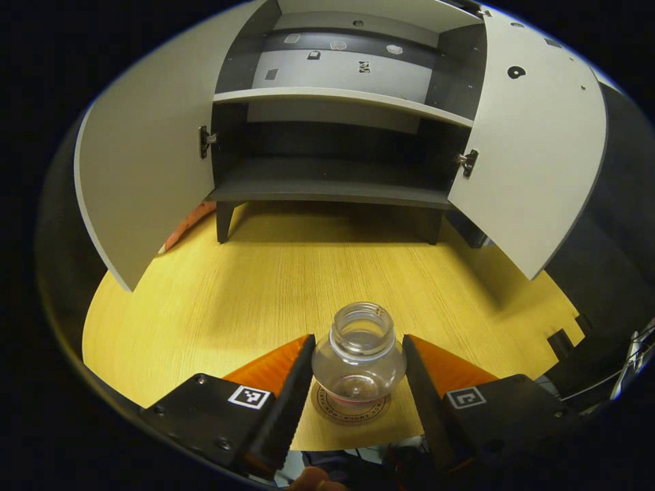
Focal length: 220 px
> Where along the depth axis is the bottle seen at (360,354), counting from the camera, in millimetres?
99 mm
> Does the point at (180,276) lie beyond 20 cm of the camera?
Yes
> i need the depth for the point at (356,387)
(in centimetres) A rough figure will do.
10 cm
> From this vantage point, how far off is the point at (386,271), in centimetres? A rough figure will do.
35 cm
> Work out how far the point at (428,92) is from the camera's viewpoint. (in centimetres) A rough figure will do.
42 cm
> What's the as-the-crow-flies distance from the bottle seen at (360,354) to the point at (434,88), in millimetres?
672 mm
